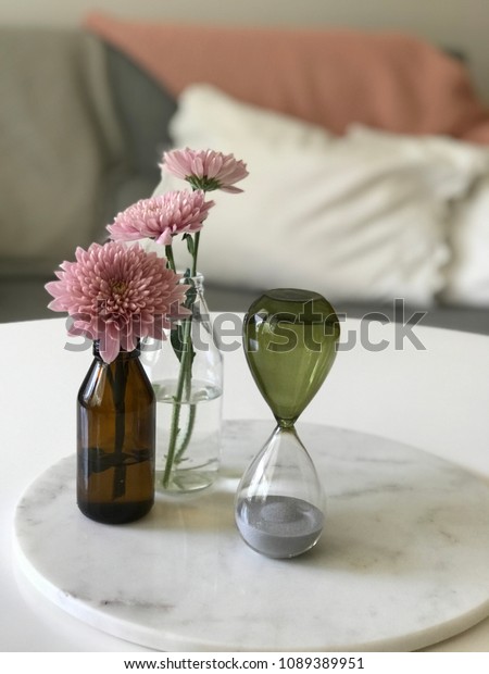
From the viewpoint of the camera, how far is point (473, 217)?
179cm

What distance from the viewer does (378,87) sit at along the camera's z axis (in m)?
1.98

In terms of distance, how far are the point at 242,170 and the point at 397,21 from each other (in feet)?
5.98

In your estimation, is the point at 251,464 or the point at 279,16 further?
the point at 279,16

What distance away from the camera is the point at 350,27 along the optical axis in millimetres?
2322

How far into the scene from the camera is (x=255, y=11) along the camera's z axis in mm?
2266

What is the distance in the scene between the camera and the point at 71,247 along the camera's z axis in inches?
73.9

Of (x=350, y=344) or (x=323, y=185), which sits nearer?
(x=350, y=344)

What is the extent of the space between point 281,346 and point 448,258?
1.20m

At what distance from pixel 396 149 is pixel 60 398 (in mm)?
1065

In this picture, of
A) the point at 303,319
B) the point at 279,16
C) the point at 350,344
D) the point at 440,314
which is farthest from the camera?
the point at 279,16

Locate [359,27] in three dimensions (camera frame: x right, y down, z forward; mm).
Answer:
(294, -794, 2324)

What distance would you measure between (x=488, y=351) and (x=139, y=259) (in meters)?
0.66

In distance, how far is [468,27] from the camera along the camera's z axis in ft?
7.81

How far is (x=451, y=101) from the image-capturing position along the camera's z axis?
2.01m

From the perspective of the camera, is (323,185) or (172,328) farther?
(323,185)

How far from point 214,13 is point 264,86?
0.42 m

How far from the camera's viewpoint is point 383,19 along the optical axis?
2328mm

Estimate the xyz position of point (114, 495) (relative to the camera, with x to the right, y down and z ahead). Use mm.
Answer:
(-100, 122, 700)

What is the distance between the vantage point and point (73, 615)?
0.61 metres

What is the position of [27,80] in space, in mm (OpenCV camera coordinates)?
(-442, -522, 1846)

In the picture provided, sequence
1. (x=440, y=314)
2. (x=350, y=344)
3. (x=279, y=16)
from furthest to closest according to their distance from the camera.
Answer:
(x=279, y=16), (x=440, y=314), (x=350, y=344)

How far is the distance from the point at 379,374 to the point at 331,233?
69cm
